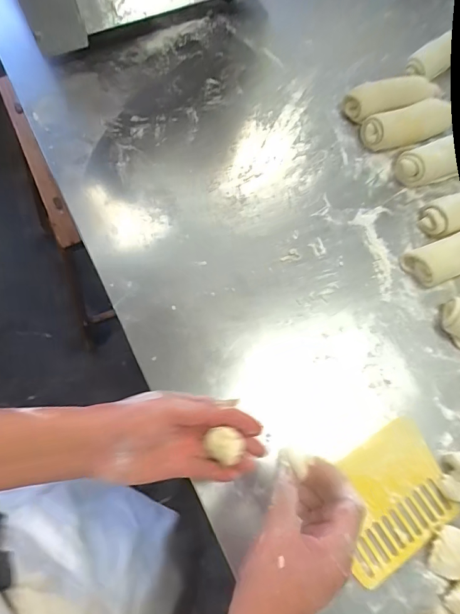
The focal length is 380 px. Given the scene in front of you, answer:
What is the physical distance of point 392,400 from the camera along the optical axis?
0.477 m

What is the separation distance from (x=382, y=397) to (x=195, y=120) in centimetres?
52.2

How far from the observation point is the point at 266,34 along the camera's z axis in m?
0.769

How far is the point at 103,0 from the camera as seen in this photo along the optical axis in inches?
25.05

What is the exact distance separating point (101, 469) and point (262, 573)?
0.489 feet

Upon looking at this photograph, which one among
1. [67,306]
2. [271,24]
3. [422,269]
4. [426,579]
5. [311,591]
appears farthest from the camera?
[67,306]

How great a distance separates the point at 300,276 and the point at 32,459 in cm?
38.5

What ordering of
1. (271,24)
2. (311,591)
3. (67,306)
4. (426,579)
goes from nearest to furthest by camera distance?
(311,591)
(426,579)
(271,24)
(67,306)

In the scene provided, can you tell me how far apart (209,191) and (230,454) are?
382 mm

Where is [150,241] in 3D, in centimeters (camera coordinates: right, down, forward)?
(-11.5, -9.4, 53.8)

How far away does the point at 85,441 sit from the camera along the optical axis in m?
0.304

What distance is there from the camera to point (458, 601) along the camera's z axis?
0.392 meters

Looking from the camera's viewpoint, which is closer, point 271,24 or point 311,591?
point 311,591

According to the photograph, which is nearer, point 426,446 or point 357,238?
point 426,446

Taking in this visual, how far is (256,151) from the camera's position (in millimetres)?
613

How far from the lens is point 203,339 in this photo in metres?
0.493

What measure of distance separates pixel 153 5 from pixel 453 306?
71.2 centimetres

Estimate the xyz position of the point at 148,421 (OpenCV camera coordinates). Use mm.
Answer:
(-67, 94, 310)

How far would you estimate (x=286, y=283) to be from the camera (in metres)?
0.530

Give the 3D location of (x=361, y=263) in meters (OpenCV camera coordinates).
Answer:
(0.192, -0.063, 0.546)

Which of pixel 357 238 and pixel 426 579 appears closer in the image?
pixel 426 579

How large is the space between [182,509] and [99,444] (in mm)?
976

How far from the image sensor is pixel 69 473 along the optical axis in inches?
12.10
